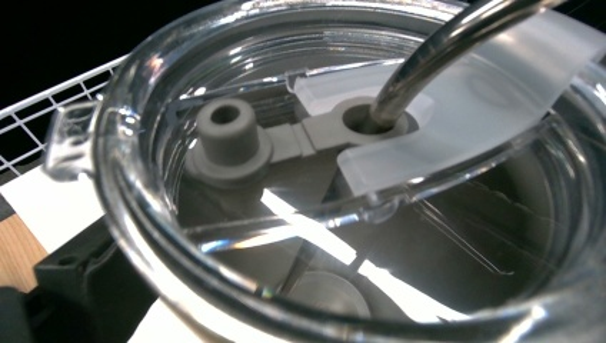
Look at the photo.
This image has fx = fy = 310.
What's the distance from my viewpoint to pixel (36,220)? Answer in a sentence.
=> Pixel (36,220) sits about 22 cm away.
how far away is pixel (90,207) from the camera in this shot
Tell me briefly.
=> About 23 cm from the camera.
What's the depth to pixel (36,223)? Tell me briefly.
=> 22 cm or so.
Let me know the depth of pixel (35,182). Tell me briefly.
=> 24 cm.
